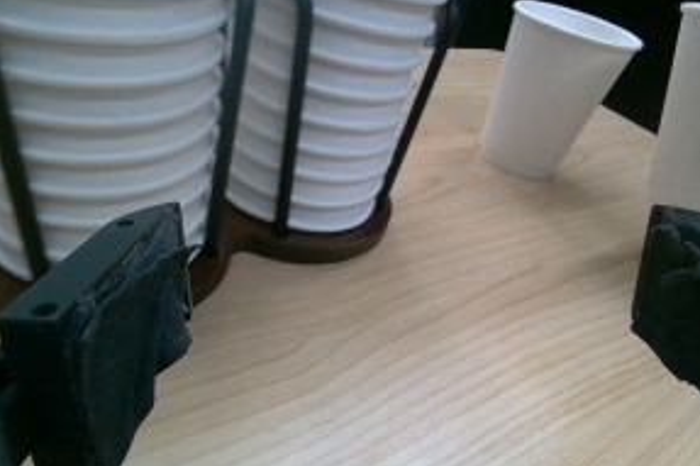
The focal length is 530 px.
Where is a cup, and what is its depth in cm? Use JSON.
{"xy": [569, 50], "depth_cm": 33.4}
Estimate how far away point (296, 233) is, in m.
0.259
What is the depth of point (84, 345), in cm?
6.5
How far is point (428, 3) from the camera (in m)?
0.210
